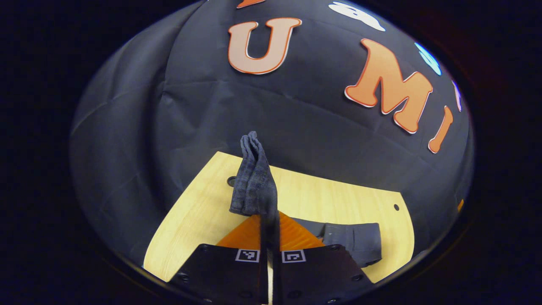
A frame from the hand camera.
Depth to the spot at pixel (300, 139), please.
About 54.0 cm
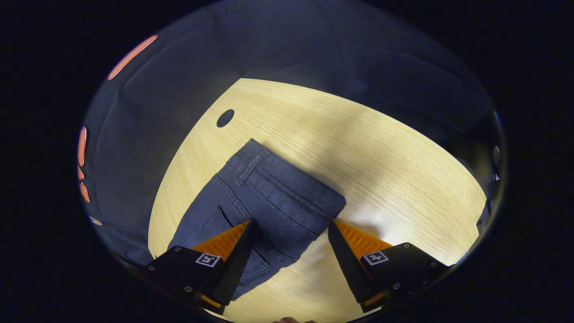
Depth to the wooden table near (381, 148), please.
About 15.0 cm
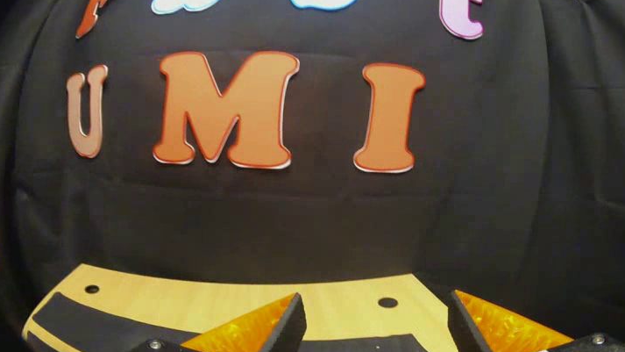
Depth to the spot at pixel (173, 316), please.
About 55.9 cm
